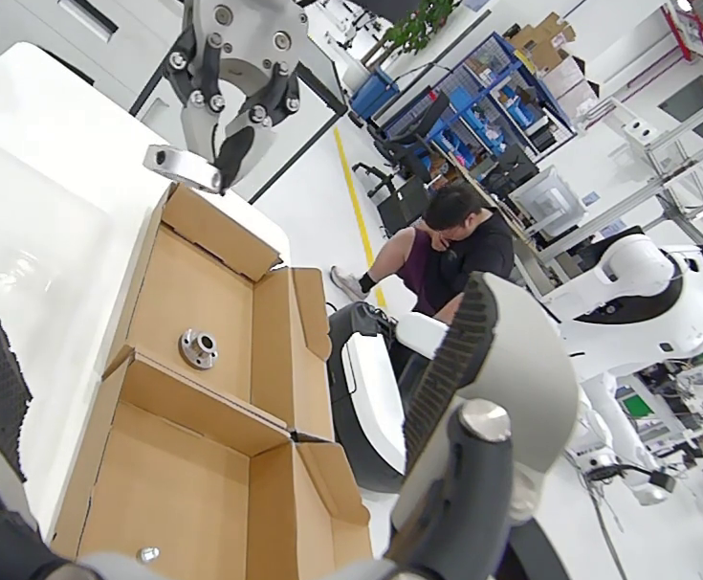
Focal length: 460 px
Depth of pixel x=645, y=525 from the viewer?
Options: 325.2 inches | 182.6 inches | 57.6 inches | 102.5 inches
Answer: 182.6 inches
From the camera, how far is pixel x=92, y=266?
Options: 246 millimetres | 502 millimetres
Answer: 502 millimetres
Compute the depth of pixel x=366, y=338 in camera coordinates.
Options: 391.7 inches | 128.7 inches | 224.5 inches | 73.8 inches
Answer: 73.8 inches
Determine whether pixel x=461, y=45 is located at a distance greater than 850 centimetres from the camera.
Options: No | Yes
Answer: No
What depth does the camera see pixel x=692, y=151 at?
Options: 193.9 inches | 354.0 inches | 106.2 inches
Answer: 193.9 inches
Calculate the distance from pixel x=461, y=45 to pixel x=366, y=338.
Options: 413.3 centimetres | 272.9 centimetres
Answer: 413.3 centimetres
